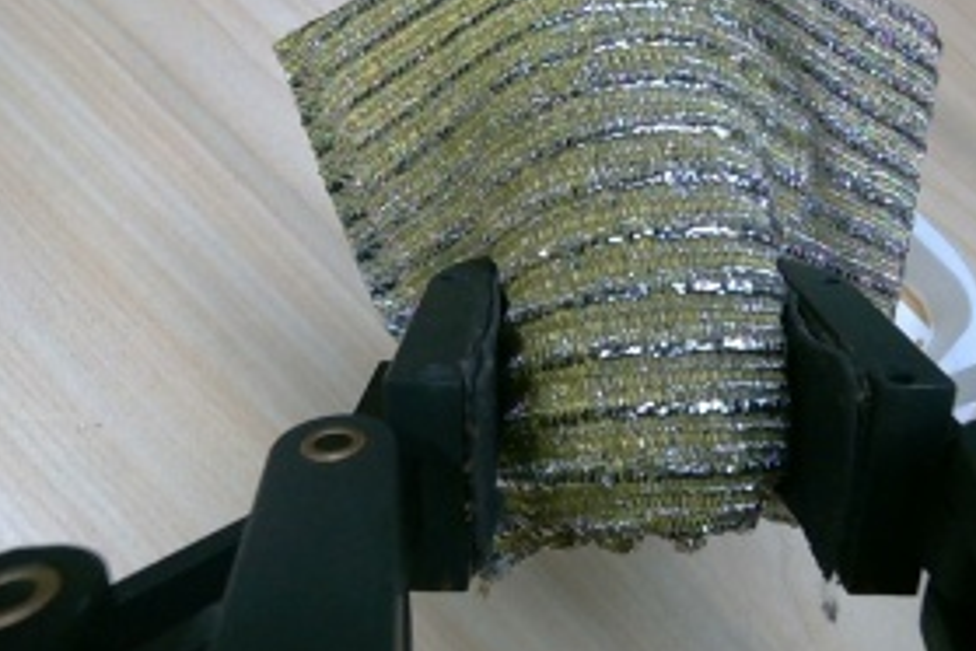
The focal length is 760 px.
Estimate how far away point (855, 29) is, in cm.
11.9
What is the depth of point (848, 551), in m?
0.079
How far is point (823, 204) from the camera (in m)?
0.116
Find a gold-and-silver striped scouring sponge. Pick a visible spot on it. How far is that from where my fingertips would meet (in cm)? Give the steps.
Where the fingertips would meet: at (625, 331), depth ≈ 11.2 cm
Gold-and-silver striped scouring sponge: at (613, 99), depth ≈ 9.5 cm
Forward = object depth - fingertip depth = 9.5 - 11.2 = -1.7 cm
Right of the fingertips ≈ -0.3 cm
Down from the fingertips ≈ -3.0 cm
Distance = √(forward² + right² + down²) = √((-1.7)² + (-0.3)² + (-3.0)²) = 3.5 cm
